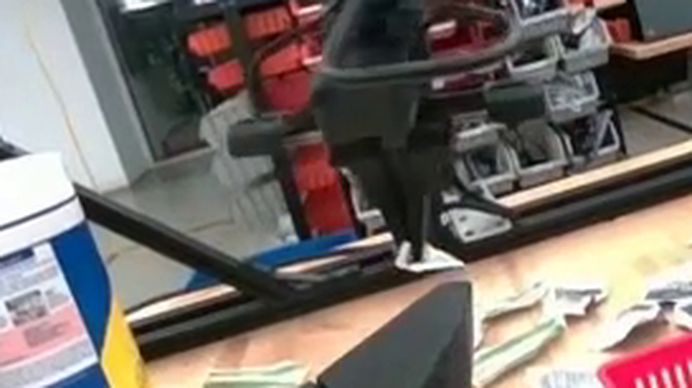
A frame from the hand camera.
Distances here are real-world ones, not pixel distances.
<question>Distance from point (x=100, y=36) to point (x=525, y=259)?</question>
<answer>About 513.2cm apart.</answer>
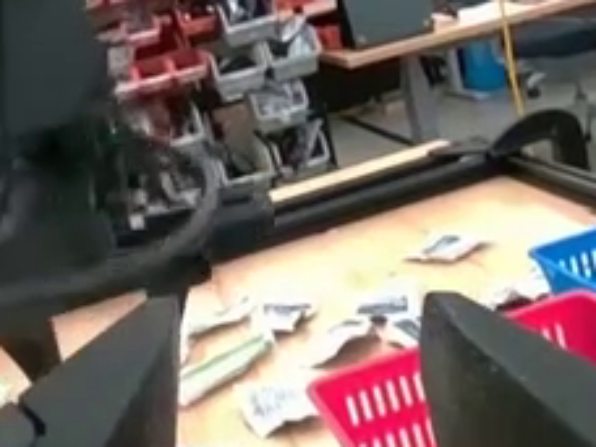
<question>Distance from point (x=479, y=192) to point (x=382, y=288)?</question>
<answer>About 20.2cm apart.</answer>
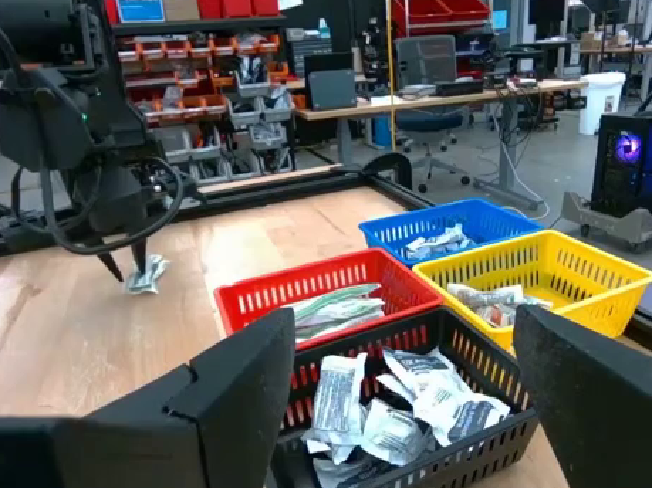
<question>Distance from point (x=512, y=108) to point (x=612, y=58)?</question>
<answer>About 250.5cm apart.</answer>
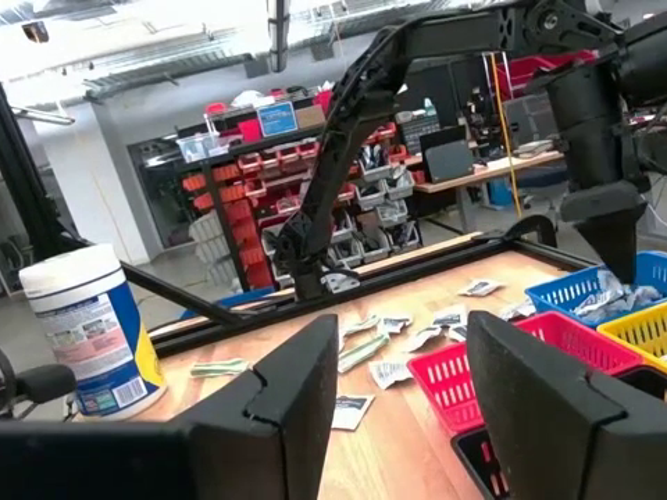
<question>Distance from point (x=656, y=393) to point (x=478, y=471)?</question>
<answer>About 13.5cm apart.</answer>
